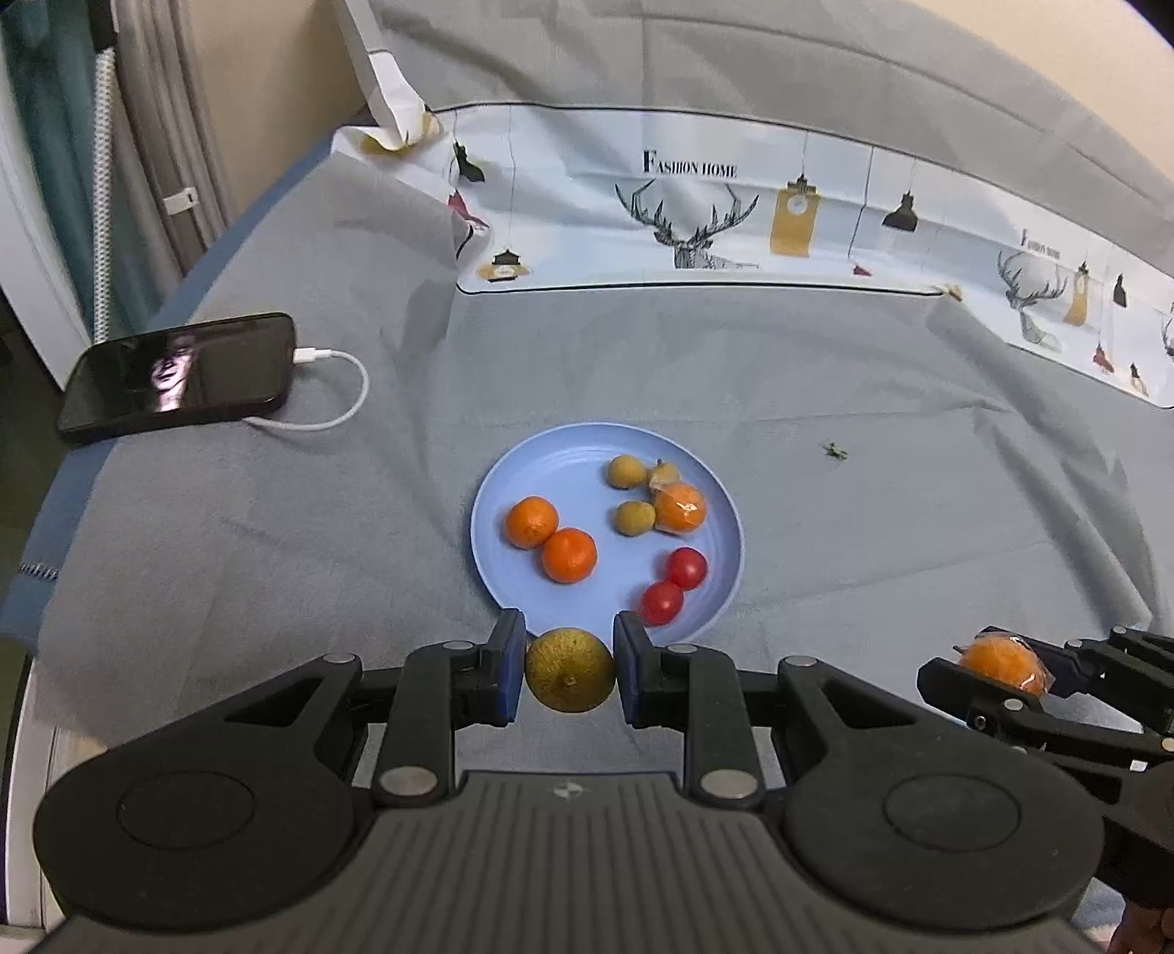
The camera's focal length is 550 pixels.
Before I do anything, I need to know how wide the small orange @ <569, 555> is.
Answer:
The span of the small orange @ <569, 555> from edge to edge is 3.8 cm.
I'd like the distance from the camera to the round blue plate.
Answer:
The depth of the round blue plate is 43.3 cm.
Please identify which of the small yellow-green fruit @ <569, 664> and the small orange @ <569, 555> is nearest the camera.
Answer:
Looking at the small yellow-green fruit @ <569, 664> and the small orange @ <569, 555>, what sits nearer the lens is the small yellow-green fruit.
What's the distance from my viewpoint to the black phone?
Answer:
From the lens, the black phone is about 26.0 cm away.
